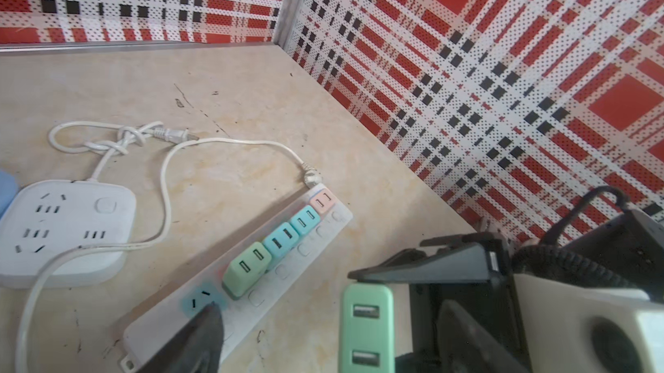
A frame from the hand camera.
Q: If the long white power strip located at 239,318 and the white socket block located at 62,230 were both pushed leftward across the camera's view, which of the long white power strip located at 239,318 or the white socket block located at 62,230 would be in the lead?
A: the white socket block
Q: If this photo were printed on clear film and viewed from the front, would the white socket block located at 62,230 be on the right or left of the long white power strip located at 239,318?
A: left
